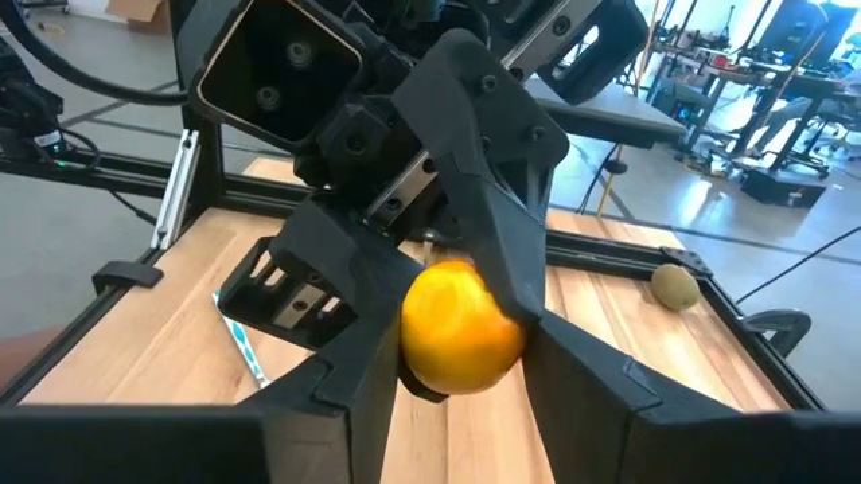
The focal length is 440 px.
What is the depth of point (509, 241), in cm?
10.4
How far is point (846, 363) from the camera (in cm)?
198.3
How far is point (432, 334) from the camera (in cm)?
9.5
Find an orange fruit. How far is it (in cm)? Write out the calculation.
Position in the image: (462, 338)
Edge pixels: (413, 282), (494, 383)
Size in the image = √((494 - 413)² + (383 - 282)²) = 129 px
Physical size ≈ 2.9 cm
Distance = focal length · physical size / size in the image = 440 · 2.9 / 129 = 9.9 cm
